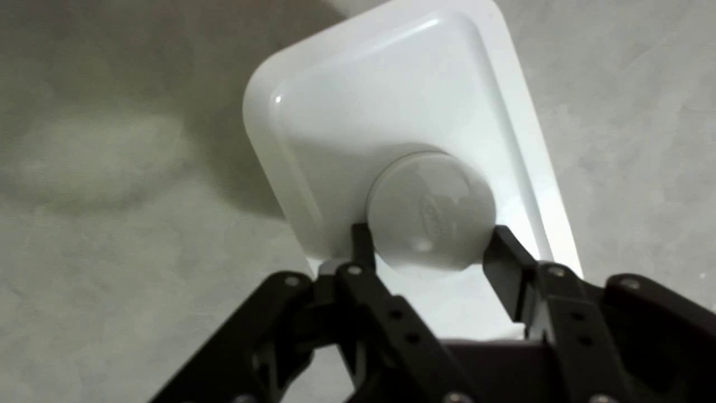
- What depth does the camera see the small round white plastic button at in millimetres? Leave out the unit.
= 159
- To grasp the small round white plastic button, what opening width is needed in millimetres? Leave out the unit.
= 51
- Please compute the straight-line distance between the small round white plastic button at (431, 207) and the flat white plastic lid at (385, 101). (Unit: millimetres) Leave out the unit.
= 44
